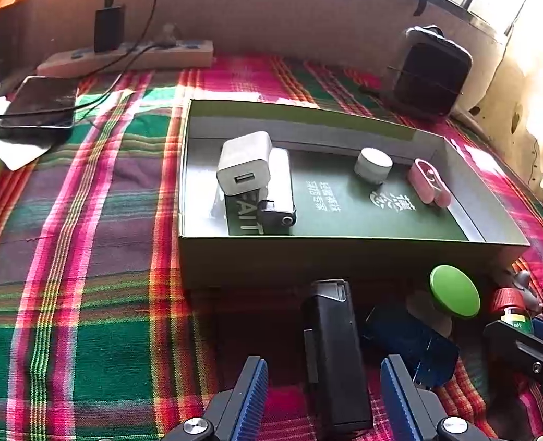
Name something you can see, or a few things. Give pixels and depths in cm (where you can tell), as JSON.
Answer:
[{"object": "phone", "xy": [41, 107]}, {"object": "white charger", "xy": [244, 170], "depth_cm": 19.2}, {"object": "shallow green box", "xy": [349, 256], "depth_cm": 15.2}, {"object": "power strip", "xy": [130, 60], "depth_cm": 36.7}]

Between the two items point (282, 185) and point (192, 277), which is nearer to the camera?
point (192, 277)

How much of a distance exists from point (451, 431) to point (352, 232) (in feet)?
0.490

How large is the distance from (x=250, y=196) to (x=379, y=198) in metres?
0.100

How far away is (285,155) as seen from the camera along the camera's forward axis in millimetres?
236

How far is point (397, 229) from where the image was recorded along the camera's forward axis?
213 mm

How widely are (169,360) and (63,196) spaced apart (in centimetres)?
14.0

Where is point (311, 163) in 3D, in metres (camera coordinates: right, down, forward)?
(0.030, -0.045, 0.250)

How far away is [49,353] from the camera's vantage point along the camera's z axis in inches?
4.43

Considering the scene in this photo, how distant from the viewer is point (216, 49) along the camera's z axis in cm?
49.3

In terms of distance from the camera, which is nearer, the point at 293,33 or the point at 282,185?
the point at 282,185

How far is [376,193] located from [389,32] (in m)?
0.453

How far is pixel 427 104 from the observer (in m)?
0.405

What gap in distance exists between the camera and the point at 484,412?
0.119m

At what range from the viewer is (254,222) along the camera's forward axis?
18.9 centimetres

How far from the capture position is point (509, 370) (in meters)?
0.142

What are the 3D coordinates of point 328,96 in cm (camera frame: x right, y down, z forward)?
(6.9, -16.8, 40.2)

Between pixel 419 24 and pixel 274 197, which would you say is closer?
pixel 274 197
